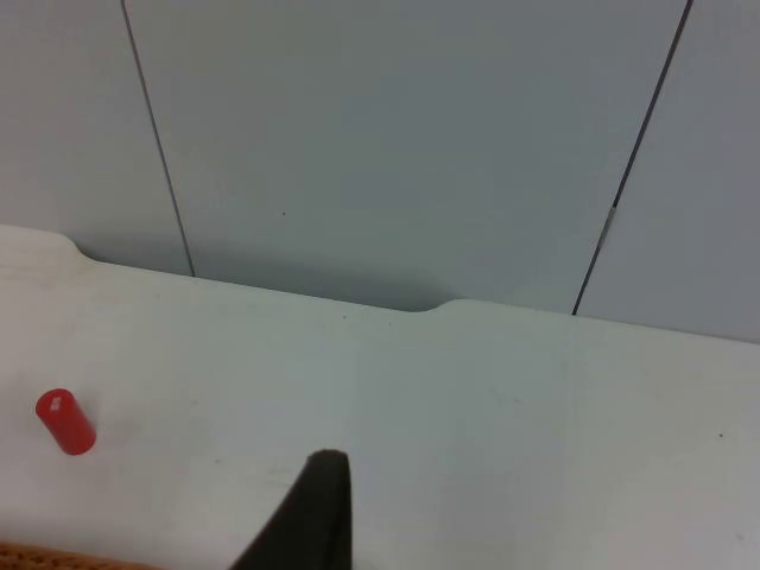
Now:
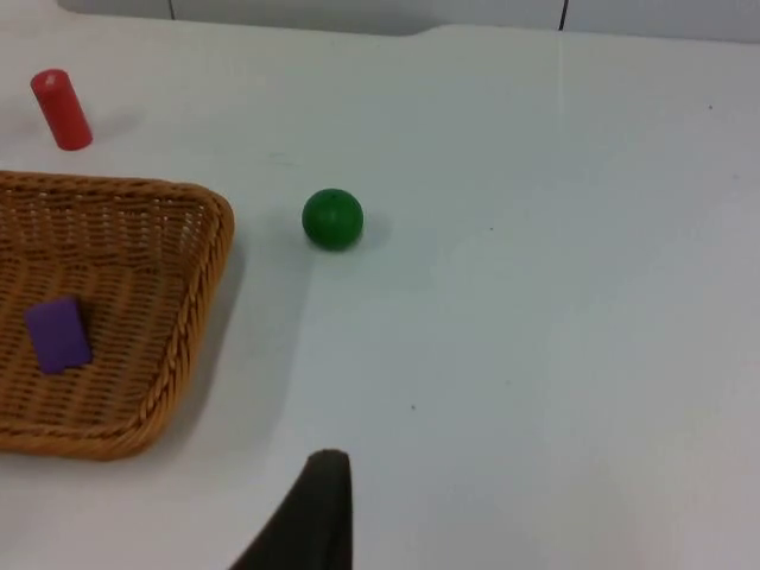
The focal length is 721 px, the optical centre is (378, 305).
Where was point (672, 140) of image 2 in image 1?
[680, 483]
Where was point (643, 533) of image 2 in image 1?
out of view
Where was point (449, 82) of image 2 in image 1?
[458, 379]
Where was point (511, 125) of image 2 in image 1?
[516, 446]
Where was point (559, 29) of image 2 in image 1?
[573, 313]
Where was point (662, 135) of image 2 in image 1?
[670, 475]
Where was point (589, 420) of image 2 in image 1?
out of view
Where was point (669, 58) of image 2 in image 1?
[684, 362]
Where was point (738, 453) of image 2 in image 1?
out of view
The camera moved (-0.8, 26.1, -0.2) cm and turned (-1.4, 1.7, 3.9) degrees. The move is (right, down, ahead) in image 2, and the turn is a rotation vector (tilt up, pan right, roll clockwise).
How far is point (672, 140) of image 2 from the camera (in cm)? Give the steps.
Same point in image 1: (680, 483)
Lens distortion: small
With the camera's turn undone = (680, 483) rotated by (1.4, -1.7, -3.9) degrees = (664, 443)
Parallax in y = 443 - 140 = 303 px
Pixels from centre = 443 - 305 = 138 px
Depth = (focal length × move down - pixels from centre × move ahead) / parallax = (721 × 26.1 - 138 × (-0.2)) / 303 = (18818.1 - (-27.6)) / 303 = 18845.7 / 303 = 62.2 cm
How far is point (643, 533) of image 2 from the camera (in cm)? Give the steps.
Same point in image 1: out of view, so can't triangulate
Depth ≈ 39.8 cm
